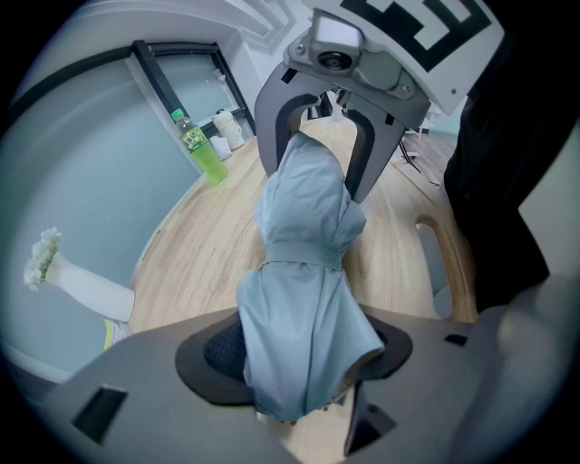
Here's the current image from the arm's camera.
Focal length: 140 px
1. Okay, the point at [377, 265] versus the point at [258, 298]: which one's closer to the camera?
The point at [258, 298].
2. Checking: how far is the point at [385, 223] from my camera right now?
152 millimeters.
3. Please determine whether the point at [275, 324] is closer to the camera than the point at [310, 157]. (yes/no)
Yes.
